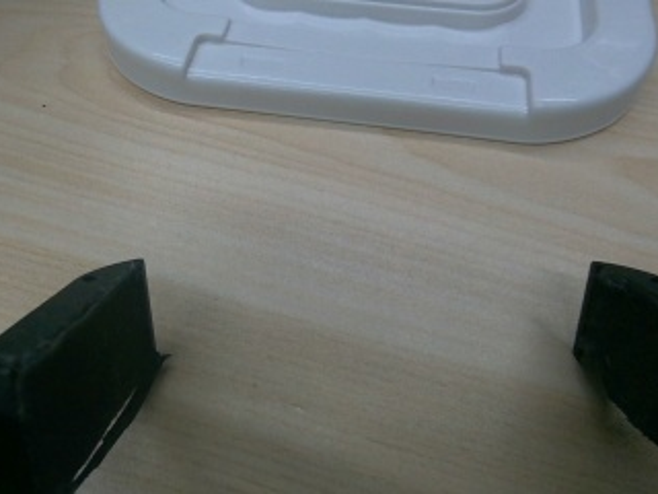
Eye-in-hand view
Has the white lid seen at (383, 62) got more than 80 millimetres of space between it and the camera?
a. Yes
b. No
a. Yes
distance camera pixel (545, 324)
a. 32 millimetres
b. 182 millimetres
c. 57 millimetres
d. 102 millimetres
d. 102 millimetres
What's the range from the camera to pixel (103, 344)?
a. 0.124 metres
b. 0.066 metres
b. 0.066 metres
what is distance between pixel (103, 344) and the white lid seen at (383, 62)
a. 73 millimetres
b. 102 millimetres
b. 102 millimetres
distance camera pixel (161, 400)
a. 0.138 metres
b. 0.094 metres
b. 0.094 metres
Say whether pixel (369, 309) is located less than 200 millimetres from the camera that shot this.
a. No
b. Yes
b. Yes
